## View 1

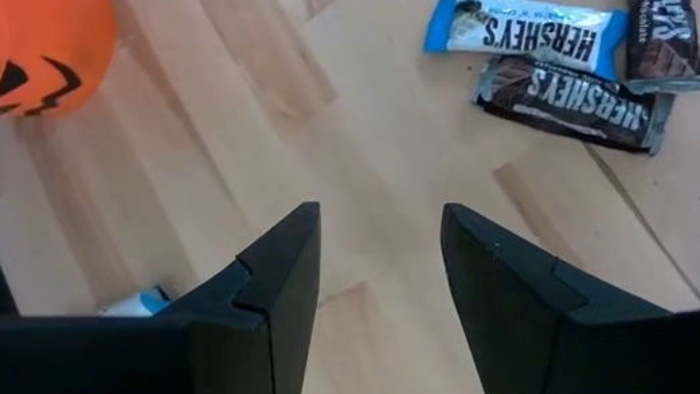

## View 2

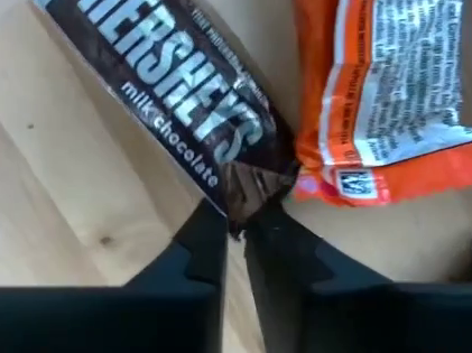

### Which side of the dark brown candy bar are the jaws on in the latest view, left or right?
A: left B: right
B

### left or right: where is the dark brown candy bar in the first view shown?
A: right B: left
A

